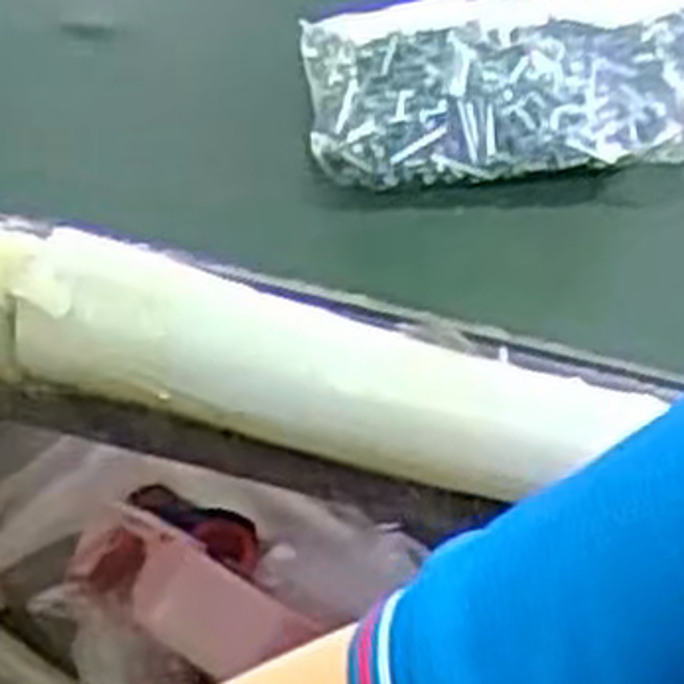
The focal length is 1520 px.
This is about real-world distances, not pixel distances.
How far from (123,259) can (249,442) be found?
12.5 centimetres

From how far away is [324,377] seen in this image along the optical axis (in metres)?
0.802

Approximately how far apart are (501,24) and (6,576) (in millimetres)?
1099

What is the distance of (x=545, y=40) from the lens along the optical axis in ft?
3.220

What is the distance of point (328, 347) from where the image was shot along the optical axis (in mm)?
815

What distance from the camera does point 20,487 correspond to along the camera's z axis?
176.5 cm

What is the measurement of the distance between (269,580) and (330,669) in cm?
140.6

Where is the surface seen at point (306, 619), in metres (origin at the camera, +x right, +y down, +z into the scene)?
(-0.037, 0.301, 1.669)

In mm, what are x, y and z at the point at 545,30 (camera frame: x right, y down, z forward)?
(133, -205, 984)

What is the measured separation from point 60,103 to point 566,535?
35.76 inches

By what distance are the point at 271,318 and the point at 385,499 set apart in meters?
0.127

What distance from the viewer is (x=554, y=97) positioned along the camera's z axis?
96.9 cm

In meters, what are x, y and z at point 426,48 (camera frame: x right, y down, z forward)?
(0.055, -0.191, 0.978)

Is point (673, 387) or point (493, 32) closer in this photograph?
point (673, 387)

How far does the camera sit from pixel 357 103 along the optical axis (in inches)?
37.67

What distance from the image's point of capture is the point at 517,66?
38.55 inches

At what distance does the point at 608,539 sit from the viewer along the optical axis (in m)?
0.304

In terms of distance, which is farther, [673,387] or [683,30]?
[683,30]

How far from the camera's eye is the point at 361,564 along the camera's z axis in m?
1.742

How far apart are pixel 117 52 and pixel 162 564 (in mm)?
706
